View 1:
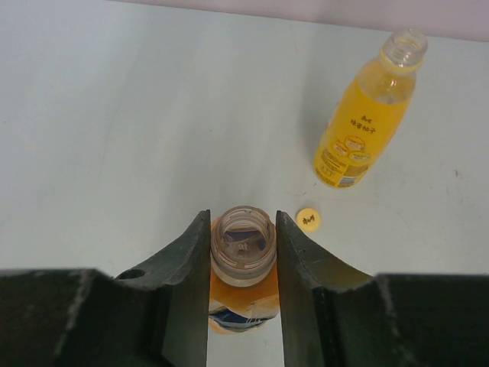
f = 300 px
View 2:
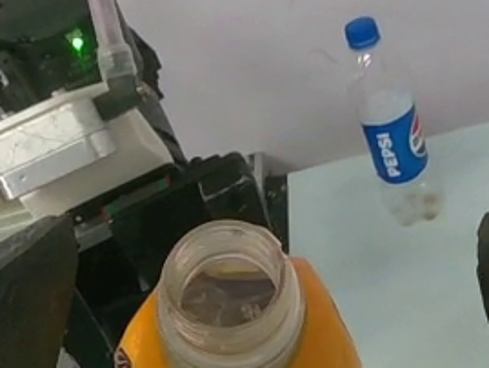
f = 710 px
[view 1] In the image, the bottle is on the right.
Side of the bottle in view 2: right.
